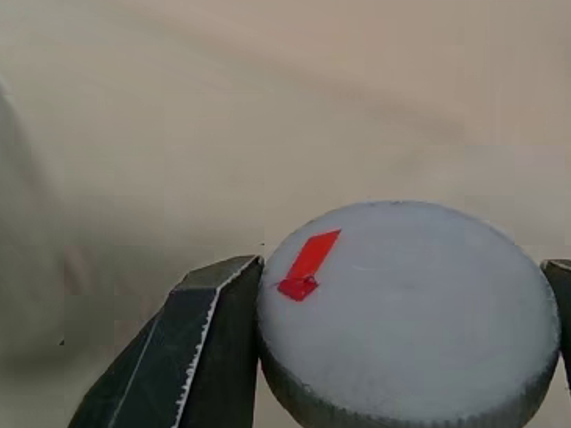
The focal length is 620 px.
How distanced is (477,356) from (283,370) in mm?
26

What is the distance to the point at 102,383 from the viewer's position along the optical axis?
0.07m

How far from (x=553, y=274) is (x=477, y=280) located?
0.042 feet

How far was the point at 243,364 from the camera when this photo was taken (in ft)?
0.27

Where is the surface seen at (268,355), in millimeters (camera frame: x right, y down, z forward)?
(-2, 20, 87)

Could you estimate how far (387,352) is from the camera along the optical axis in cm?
8.3

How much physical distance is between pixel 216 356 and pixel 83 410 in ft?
0.05

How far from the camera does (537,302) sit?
8.8cm

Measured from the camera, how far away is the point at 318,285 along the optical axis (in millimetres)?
94

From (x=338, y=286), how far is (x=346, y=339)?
0.01 meters

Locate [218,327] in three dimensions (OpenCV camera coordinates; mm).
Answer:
(-8, 13, 73)

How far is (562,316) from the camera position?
0.292ft

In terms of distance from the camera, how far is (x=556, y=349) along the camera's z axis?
84 mm

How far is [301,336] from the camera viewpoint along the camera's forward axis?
0.286 ft

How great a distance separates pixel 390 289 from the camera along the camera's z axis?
0.301 ft

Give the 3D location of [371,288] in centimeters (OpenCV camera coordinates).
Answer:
(1.3, 1.1, 9.2)
